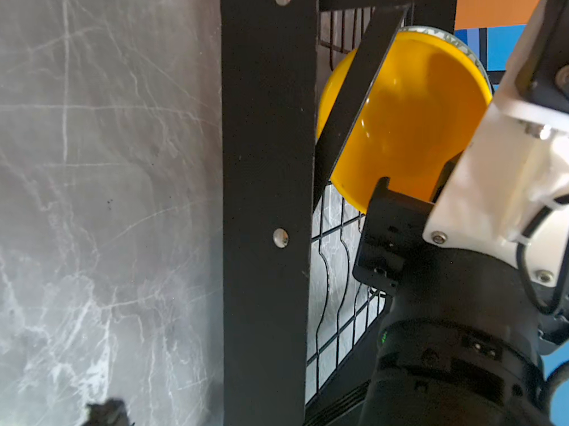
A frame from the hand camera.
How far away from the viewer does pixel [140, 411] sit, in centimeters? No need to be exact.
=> 20 centimeters
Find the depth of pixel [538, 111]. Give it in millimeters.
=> 108 millimeters
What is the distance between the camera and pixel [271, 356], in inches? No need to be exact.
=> 7 inches
